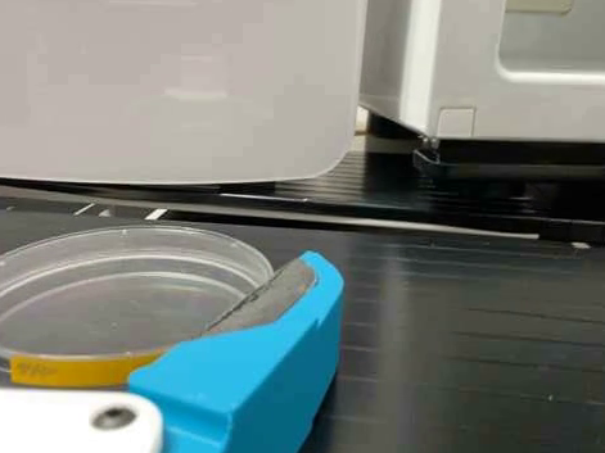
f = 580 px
[request] From where this photo was taken, how far away is pixel <552, 32>? [cm]
[reply] 54.7 cm
[request] Where along the depth axis is pixel <581, 16>, counting from the camera? [cm]
[reply] 54.2 cm
[request] How much distance separates the camera from pixel <481, 48>? [cm]
[reply] 28.8 cm
[request] Checking: how far is pixel <581, 16> from pixel <481, 48>? [cm]
[reply] 32.4 cm
[request] I'd like the distance from the camera to pixel <538, 100>. [cm]
[reply] 29.8 cm
